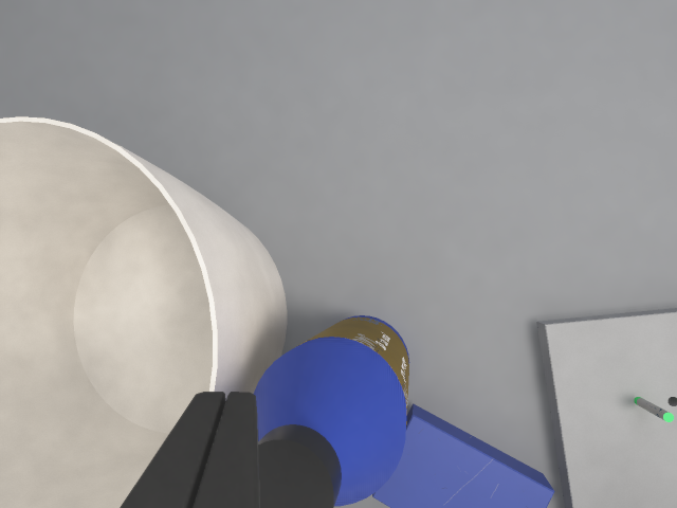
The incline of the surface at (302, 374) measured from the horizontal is 62 degrees.
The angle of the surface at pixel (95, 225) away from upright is 8 degrees.
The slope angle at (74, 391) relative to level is 82 degrees.
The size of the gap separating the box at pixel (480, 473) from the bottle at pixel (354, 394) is 1.2 cm.
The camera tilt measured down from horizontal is 79 degrees.
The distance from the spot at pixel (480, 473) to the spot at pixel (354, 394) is 16.5 cm.
